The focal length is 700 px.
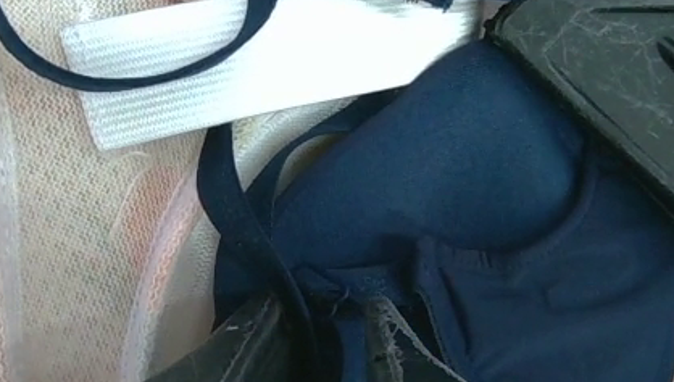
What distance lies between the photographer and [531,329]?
6.47 inches

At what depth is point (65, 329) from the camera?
0.134 meters

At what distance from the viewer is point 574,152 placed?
16.5cm

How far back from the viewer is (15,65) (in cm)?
12.0

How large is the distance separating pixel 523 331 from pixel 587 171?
41 mm

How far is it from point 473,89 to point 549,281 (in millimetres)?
50

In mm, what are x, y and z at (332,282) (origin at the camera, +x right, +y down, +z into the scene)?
(-1, 20, 151)

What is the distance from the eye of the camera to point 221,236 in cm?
14.5

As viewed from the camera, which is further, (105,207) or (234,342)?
(105,207)

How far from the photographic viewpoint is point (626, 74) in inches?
6.06

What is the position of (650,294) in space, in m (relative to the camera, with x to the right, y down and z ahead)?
(0.080, 0.026, 0.174)

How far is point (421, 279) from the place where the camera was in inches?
6.03

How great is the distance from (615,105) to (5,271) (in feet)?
0.423

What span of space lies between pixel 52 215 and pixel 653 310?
0.143 m

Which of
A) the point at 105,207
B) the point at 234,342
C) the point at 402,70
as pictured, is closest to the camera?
the point at 234,342

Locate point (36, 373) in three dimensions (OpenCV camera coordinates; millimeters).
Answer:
(-58, 35, 133)

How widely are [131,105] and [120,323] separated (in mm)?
45

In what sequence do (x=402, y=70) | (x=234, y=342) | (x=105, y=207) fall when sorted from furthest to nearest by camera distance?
(x=402, y=70)
(x=105, y=207)
(x=234, y=342)

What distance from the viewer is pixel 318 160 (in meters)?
0.152

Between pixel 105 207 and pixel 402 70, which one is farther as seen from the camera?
pixel 402 70

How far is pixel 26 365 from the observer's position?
13.1 centimetres

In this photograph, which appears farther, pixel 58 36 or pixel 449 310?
pixel 449 310
